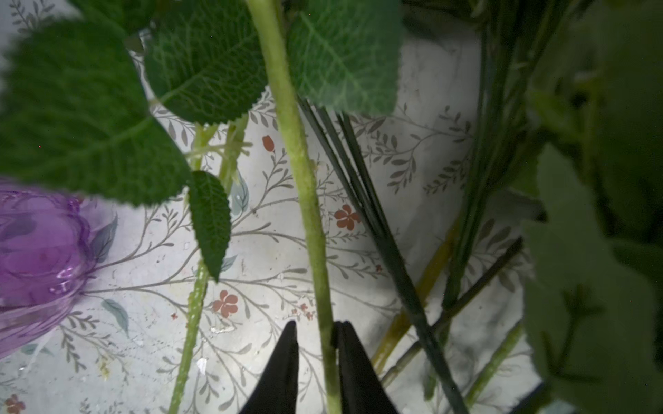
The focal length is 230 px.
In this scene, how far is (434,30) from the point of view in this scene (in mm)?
134

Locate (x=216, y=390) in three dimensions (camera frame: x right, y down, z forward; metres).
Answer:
(-0.063, 0.109, 0.144)

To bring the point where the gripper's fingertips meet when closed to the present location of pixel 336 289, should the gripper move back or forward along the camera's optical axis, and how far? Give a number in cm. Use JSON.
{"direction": "forward", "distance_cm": 4.3}

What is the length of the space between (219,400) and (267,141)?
15.2 cm

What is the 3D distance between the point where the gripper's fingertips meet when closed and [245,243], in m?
0.07

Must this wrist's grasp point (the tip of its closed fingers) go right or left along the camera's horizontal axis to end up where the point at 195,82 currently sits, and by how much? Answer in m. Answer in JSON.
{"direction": "left", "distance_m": 0.032}

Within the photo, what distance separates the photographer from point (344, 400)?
80 mm

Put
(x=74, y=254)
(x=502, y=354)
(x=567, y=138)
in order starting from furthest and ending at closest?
(x=74, y=254), (x=502, y=354), (x=567, y=138)

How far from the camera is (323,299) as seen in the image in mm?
77

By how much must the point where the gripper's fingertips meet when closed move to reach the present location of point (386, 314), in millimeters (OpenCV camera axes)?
(40, 11, 41)

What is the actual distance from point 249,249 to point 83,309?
11.9 centimetres

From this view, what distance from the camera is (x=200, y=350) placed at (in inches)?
5.71

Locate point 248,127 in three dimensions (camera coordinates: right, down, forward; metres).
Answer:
(-0.044, -0.043, 0.143)

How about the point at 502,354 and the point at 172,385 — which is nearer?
the point at 502,354

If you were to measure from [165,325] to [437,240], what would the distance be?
0.570 feet

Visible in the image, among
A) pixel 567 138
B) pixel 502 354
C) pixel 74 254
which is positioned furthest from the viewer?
pixel 74 254

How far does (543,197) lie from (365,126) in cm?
8.8

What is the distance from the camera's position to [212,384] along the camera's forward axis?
0.14m

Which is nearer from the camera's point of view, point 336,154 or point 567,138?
point 567,138

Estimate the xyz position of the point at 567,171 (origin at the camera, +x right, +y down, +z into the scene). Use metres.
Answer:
(0.067, -0.007, 0.063)

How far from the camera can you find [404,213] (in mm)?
135

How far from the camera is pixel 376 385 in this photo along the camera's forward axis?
0.205 feet

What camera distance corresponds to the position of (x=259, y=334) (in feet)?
0.47

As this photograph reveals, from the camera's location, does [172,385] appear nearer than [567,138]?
No

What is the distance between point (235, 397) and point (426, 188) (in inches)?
6.48

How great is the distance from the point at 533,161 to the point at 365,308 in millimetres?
103

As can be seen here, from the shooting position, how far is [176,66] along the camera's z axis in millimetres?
60
